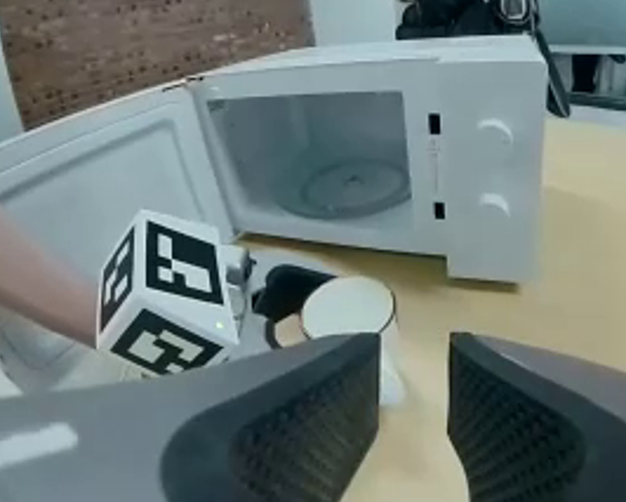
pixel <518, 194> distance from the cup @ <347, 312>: 0.189 m
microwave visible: true
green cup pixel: not in the image
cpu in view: false
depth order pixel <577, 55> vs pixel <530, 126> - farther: pixel <577, 55>
